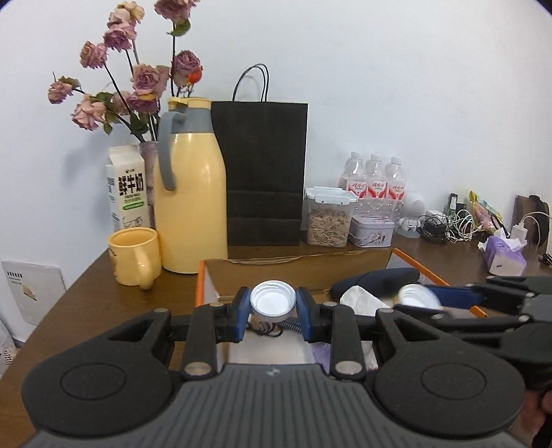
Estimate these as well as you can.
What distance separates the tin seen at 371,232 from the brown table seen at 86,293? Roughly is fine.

Around 62 cm

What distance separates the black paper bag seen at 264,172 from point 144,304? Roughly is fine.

Around 36 cm

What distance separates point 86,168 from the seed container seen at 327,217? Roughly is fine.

Around 69 cm

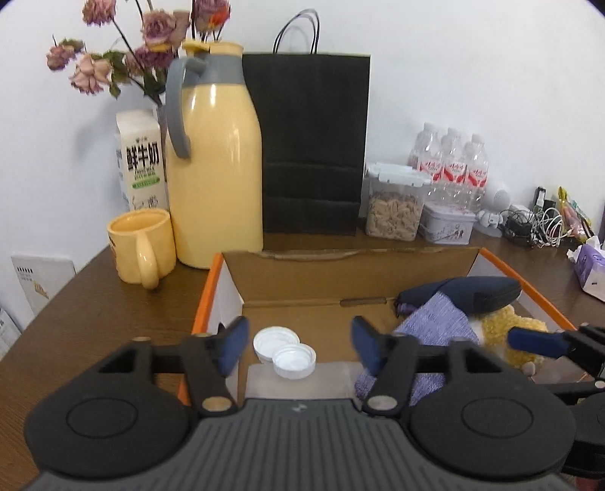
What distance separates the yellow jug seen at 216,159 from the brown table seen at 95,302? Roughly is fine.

Around 25 cm

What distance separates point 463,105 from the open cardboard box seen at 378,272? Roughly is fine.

Around 49 cm

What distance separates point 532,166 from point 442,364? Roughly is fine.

Around 79 cm

